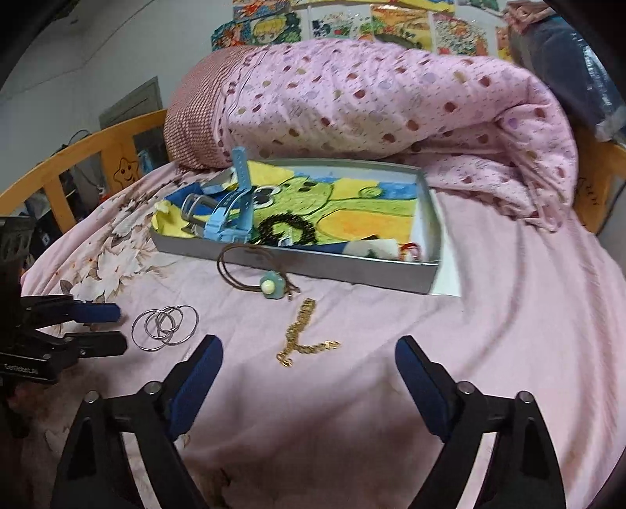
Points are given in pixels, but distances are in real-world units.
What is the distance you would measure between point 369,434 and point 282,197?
335 millimetres

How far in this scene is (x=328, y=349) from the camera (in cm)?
16.4

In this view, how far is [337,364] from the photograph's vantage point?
0.507ft

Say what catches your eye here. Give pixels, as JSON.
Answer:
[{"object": "rings", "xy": [164, 327]}, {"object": "gold chain", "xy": [294, 332]}]

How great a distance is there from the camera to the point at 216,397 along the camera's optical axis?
5.53 inches

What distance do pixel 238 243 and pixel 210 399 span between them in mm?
137

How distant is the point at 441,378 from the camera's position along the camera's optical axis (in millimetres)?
74

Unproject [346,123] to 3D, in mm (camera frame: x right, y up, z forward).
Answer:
(58, 231, 321)

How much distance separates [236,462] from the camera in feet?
0.34

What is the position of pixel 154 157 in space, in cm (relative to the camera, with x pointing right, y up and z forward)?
(-113.6, 84.9, 135.7)

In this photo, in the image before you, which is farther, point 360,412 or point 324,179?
point 324,179

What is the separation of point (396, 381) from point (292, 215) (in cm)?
23.3

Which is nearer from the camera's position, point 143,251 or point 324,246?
point 324,246

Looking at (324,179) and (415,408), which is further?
(324,179)

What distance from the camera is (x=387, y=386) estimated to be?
0.14 meters

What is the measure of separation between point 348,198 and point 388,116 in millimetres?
144

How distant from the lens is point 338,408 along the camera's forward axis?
0.424 feet

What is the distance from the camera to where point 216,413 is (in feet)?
0.43
